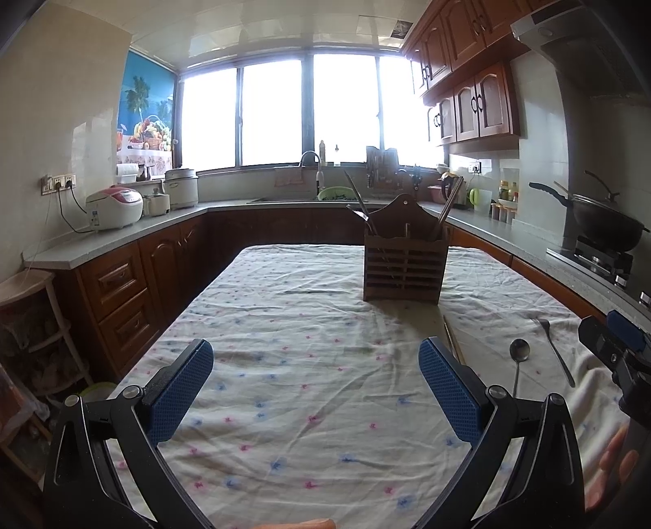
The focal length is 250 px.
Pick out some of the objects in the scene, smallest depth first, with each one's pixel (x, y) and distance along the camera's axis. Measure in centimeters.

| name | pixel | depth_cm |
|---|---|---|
| metal spoon | [519, 349] | 24.5 |
| brown wooden utensil holder | [396, 268] | 40.8 |
| white rice cooker | [116, 207] | 92.1 |
| spice jar | [503, 190] | 115.9 |
| white rice cooker | [180, 184] | 154.6 |

